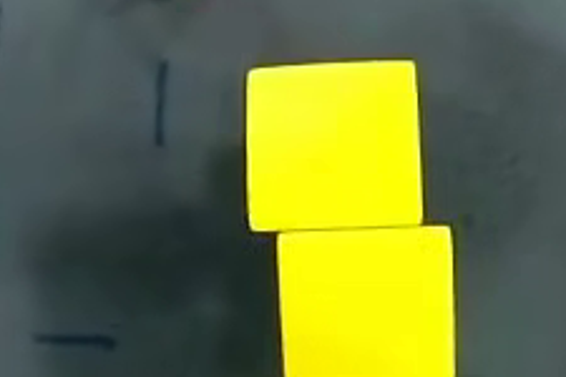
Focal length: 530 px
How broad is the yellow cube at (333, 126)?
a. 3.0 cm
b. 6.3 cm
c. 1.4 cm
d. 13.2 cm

a. 3.0 cm

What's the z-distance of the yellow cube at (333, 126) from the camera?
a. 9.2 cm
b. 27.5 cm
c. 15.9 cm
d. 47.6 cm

a. 9.2 cm

